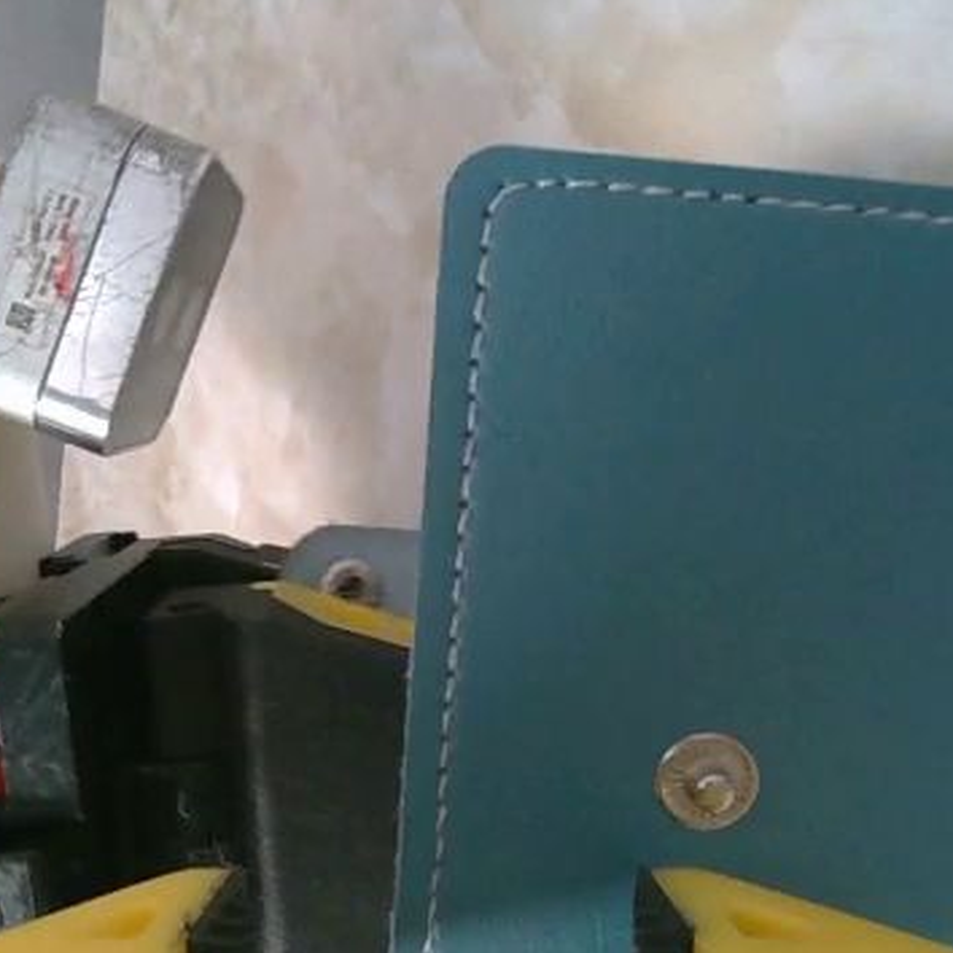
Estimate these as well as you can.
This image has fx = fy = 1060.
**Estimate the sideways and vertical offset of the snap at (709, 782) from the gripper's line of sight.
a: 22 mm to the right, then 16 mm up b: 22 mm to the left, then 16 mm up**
a

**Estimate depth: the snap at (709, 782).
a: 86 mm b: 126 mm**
a

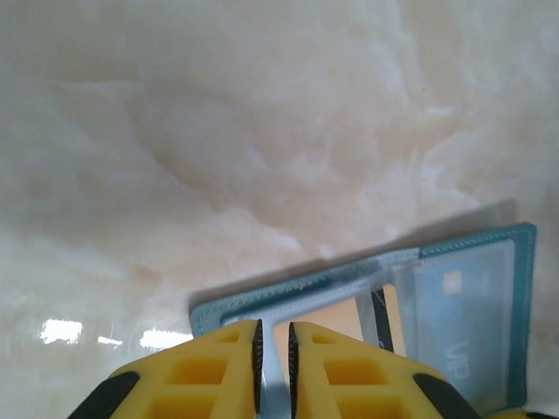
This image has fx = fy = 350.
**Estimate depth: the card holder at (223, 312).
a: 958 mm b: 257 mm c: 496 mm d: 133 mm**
d

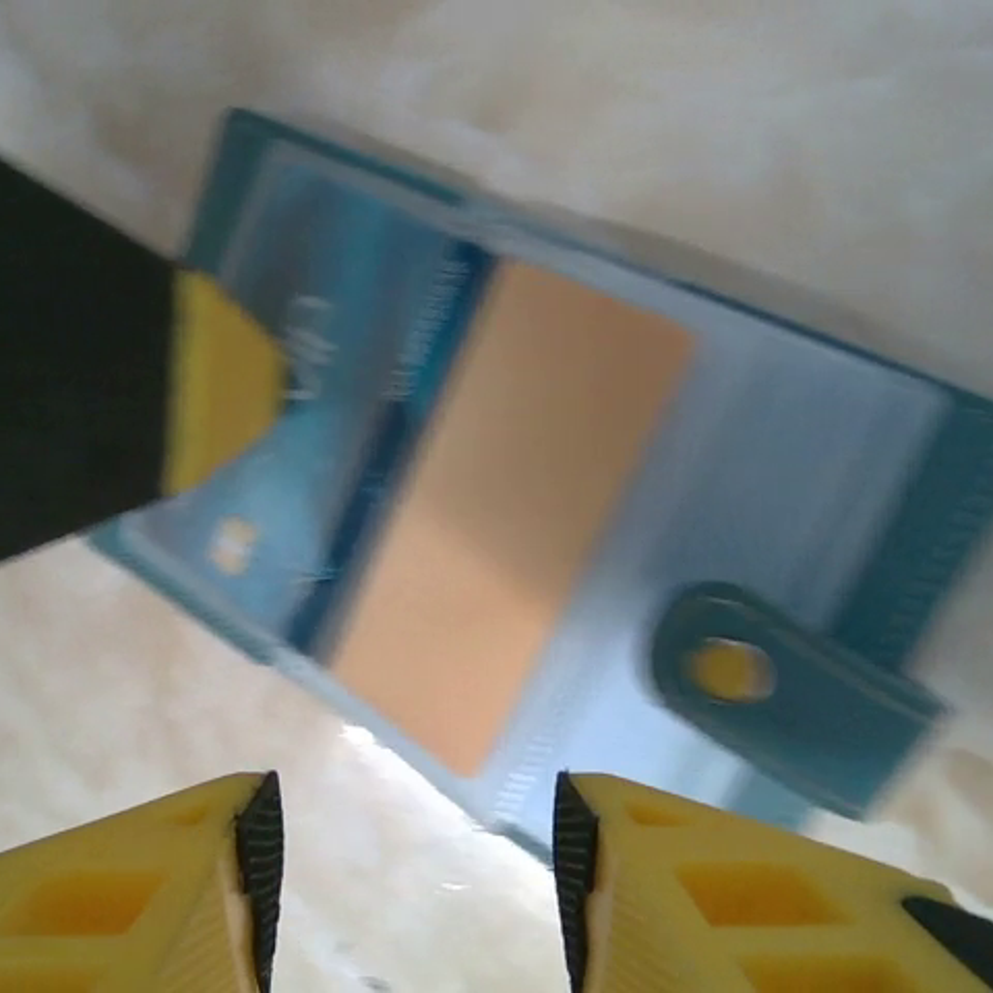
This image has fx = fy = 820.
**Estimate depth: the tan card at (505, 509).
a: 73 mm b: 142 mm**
b

